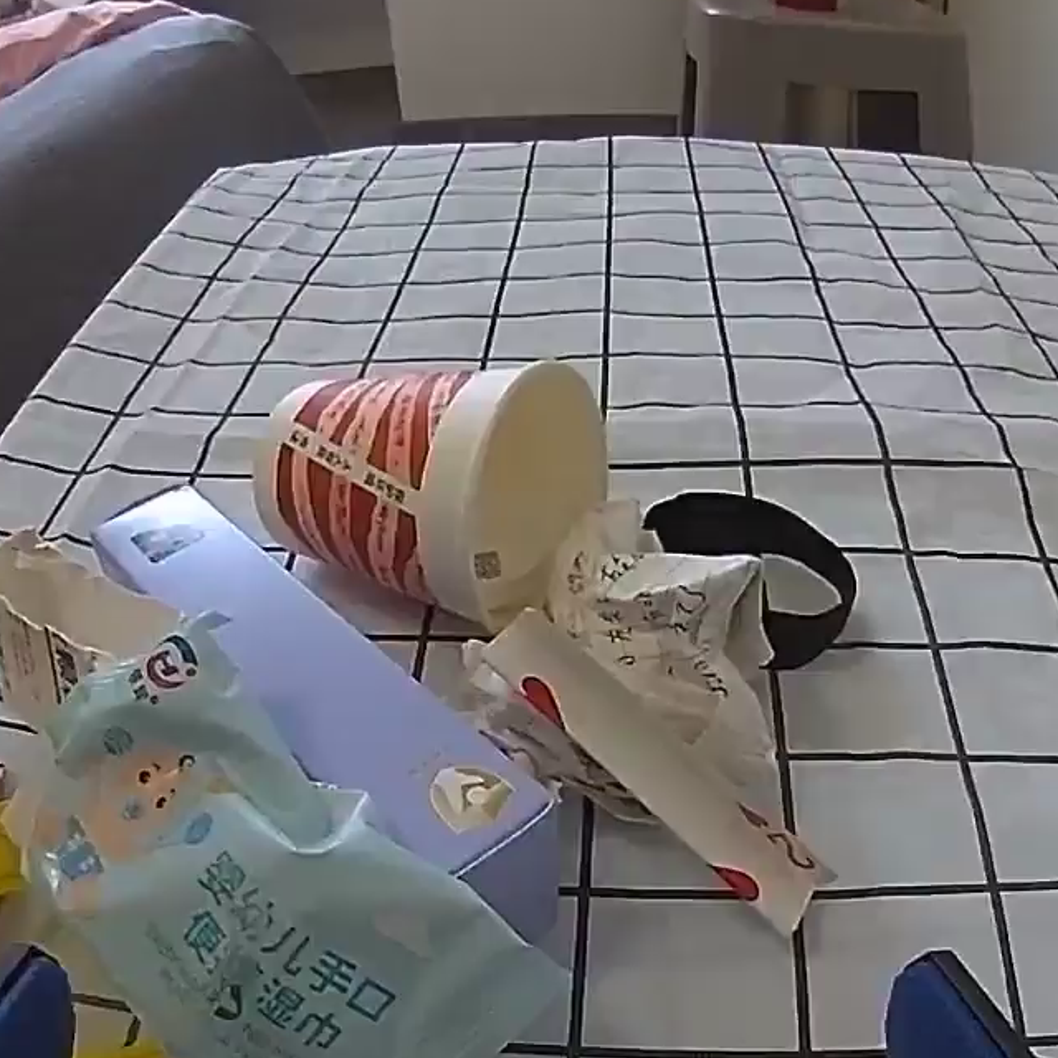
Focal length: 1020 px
In a coordinate system for this image where y increases upward, would the red-and-white paper cup get a lower y value than the light-blue wet-wipe pack?
No.

If I poke the light-blue wet-wipe pack on its right side, will it slide toward the centre of the photo?
No.

To slip past the light-blue wet-wipe pack without contact, should the gripper travel along the right or left part of the frame?
Right.

